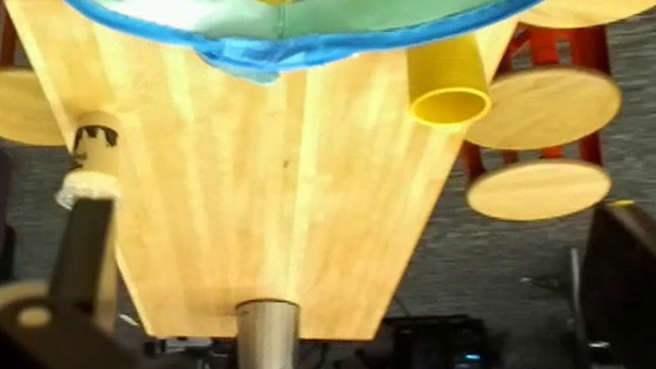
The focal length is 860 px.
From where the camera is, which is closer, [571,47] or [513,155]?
[571,47]

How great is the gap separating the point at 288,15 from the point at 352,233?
1121mm

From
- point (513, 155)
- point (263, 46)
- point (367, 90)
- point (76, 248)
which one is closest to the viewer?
point (76, 248)

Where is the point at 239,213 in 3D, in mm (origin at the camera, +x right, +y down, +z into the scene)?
(-167, 54, 1596)

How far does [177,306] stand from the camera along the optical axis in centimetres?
215.4

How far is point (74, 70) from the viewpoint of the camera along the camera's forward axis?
1.122m

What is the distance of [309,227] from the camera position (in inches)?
65.59

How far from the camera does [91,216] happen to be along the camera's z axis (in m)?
0.139

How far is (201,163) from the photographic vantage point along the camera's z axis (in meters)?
1.394

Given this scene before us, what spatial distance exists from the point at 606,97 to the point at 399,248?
0.635 meters

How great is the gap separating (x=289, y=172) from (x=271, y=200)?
118 millimetres

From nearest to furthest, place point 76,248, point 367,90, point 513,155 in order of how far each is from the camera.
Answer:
point 76,248 → point 367,90 → point 513,155

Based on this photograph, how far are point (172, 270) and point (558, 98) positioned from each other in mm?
951

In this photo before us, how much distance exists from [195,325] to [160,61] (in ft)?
4.399

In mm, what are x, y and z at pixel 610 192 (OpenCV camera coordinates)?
(1376, 32, 4528)

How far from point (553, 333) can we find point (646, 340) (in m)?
6.606

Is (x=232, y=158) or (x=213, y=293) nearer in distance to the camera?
(x=232, y=158)

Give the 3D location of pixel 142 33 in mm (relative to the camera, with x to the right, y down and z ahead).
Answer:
(-129, -105, 580)

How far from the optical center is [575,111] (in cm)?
209.7

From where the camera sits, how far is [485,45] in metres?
1.103

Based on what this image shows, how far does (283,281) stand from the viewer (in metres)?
1.961

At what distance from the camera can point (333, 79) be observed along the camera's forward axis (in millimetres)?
1171
